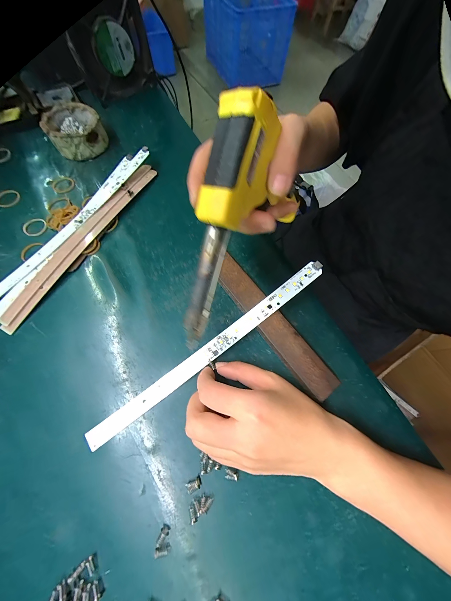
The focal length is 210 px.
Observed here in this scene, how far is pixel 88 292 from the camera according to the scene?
25.5 centimetres

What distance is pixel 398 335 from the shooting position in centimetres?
36.1

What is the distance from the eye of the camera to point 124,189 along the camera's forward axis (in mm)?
301

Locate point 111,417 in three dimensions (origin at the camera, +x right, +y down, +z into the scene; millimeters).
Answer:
(-110, 113, 202)

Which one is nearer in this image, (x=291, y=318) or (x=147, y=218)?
(x=291, y=318)

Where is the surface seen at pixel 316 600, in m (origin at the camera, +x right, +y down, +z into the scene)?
(0.069, 0.229, 0.160)

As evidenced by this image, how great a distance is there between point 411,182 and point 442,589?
33.0 cm

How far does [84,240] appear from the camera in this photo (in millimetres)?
271

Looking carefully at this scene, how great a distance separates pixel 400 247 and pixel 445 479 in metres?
0.20

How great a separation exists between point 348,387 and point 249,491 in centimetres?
13.3

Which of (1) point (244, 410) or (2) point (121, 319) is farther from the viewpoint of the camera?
(2) point (121, 319)

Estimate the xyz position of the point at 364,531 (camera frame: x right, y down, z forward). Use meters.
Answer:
(0.114, 0.191, 0.173)

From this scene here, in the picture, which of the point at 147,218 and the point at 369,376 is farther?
the point at 147,218

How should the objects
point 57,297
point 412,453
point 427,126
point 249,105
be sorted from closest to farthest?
point 249,105 < point 427,126 < point 412,453 < point 57,297

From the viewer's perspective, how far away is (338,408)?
0.21 m

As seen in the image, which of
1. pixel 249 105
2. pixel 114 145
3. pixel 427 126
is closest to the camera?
pixel 249 105

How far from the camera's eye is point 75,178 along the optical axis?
33.1cm

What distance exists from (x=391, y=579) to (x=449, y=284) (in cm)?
24.0

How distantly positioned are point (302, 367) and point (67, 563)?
0.25m

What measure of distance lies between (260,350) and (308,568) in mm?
173

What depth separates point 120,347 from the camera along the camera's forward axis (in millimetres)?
228

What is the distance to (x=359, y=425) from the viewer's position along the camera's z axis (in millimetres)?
202

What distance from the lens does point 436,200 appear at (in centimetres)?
17.4
